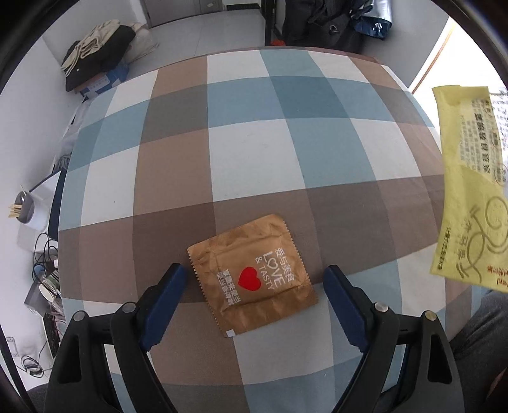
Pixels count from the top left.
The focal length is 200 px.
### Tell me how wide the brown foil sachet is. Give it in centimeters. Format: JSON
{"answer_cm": 6.3}

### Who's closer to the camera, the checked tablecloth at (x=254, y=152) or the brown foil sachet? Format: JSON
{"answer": "brown foil sachet"}

